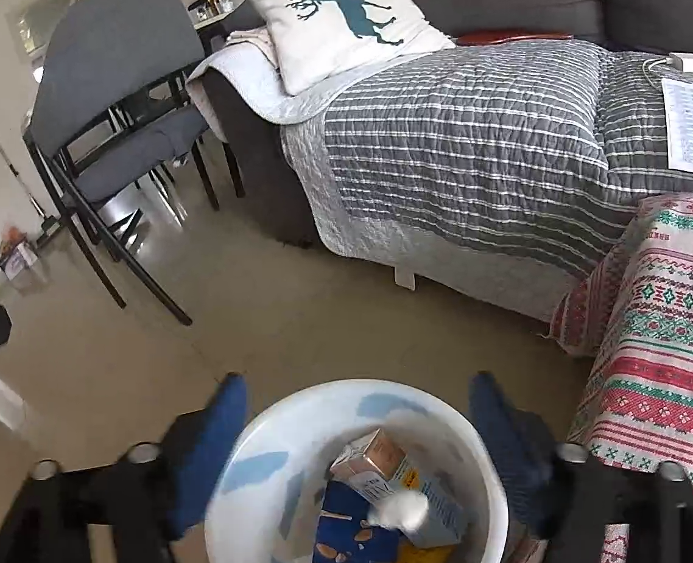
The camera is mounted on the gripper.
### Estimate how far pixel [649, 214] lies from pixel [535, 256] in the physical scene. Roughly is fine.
19cm

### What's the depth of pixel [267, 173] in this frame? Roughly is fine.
78cm

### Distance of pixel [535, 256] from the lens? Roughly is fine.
44cm

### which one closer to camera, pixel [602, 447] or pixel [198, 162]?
Pixel [602, 447]

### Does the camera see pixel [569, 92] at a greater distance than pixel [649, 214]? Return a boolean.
True

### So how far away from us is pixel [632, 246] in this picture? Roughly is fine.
28cm

